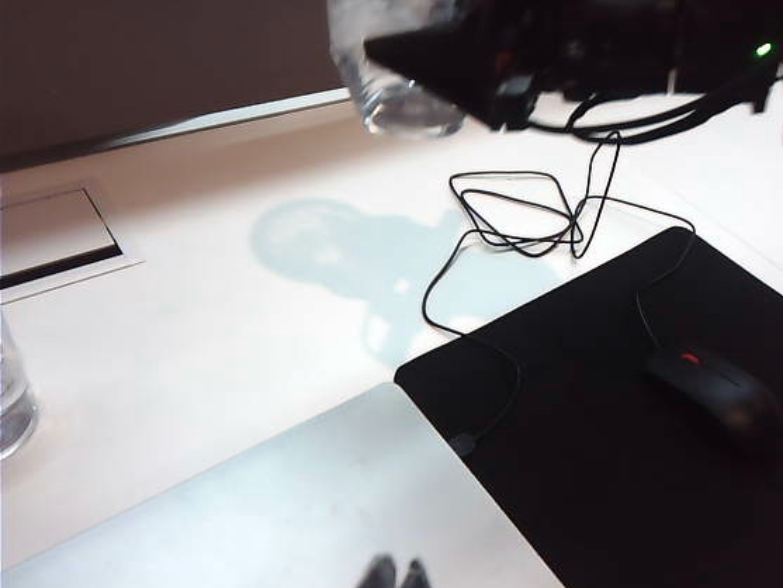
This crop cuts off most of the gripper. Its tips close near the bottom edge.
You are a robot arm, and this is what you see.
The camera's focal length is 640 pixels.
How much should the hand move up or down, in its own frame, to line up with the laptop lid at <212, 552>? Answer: 0.195 meters down
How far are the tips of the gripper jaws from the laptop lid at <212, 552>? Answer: 0.293 meters
